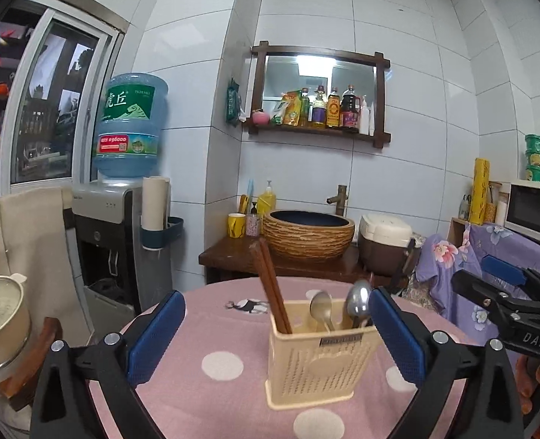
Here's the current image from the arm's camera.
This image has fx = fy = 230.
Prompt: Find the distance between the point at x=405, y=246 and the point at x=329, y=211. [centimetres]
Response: 54.7 cm

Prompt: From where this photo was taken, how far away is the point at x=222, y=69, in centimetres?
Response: 77.3 cm

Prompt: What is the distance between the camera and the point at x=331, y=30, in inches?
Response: 38.1 in

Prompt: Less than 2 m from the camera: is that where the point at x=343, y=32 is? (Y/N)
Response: Y

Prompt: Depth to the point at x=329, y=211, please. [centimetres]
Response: 117.6 cm

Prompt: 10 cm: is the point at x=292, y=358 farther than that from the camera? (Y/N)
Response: Y

